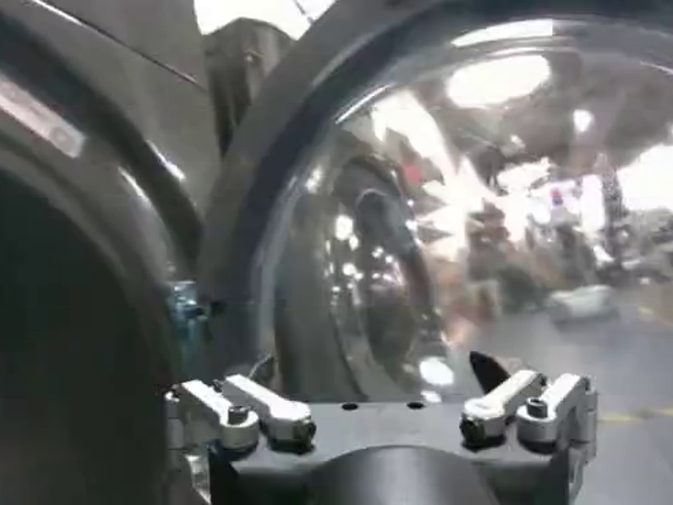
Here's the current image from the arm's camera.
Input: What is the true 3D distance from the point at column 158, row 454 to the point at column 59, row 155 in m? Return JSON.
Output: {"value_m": 0.250}
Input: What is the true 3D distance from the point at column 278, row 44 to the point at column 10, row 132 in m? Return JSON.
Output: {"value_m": 0.427}
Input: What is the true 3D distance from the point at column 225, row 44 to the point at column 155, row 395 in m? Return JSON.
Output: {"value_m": 0.480}
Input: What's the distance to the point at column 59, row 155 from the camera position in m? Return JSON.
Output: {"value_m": 0.357}
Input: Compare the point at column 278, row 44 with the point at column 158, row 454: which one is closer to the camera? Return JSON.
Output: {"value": "point at column 158, row 454"}
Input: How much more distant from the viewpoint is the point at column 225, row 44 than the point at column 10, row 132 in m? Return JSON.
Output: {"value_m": 0.300}
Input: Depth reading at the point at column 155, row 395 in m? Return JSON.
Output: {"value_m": 0.382}
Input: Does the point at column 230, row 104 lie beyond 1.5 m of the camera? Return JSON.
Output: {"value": false}
